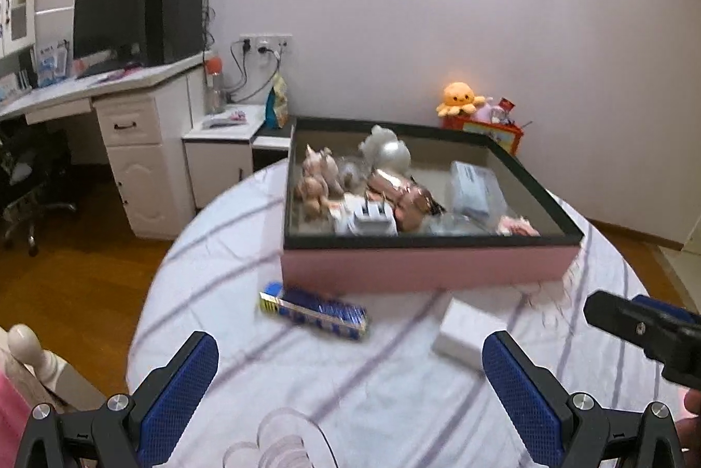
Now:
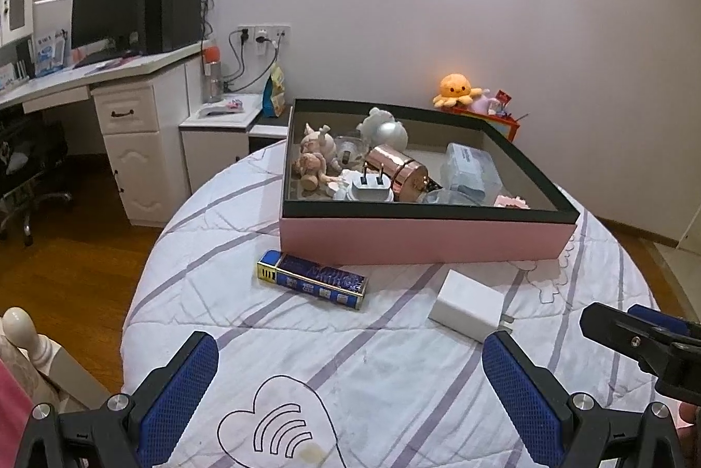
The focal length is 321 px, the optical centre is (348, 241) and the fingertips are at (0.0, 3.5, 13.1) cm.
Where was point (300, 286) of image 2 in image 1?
[303, 318]
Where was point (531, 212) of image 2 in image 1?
[535, 239]
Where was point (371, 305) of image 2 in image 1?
[373, 337]
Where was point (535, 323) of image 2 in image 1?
[538, 348]
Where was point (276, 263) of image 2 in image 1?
[278, 294]
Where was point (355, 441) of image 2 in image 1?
out of view
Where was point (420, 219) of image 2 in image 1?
[423, 248]
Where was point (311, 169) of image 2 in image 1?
[312, 194]
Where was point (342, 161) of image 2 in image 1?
[344, 183]
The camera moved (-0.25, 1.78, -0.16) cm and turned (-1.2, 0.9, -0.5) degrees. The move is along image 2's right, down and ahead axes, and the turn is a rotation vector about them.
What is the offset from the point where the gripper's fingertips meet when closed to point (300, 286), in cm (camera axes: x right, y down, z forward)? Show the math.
Match in image 1: (303, 318)
Lens distortion: small
Corrected for the turn = (303, 318) rotated by (1.2, -0.9, 0.5) degrees = (297, 311)
Disparity in y = 311 − 286 = 25 px
Pixels from centre = 311 − 241 = 70 px
Depth = (focal length × move down − pixels from centre × move ahead) ÷ disparity = (321 × 1.78 − 70 × (-0.16)) ÷ 25 = (571.38 − (-11.2)) ÷ 25 = 582.58 ÷ 25 = 23.3 cm
Right of the camera = (x − centre x) × depth ÷ focal length = (300 − 348) × 23.3 ÷ 321 = -3.5 cm
Down from the camera = (y − centre y) × depth ÷ focal length = (286 − 241) × 23.3 ÷ 321 = 3.3 cm
Offset = (right, down, depth) − fingertips = (-3.5, 3.3, 23.3) − (0.0, 3.5, 13.1) = (-3.5, -0.2, 10.2) cm
Between the fingers? no
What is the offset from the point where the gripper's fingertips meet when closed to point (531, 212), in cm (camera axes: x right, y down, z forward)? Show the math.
Match in image 1: (535, 239)
Lens distortion: too large to triangulate
Depth ≈ 24.5 cm
Right of the camera ≈ 15.8 cm
Down from the camera ≈ -2.5 cm
Offset = (right, down, depth) − fingertips = (15.8, -2.5, 24.5) − (0.0, 3.5, 13.1) = (15.8, -6.0, 11.4) cm
Between the fingers? no
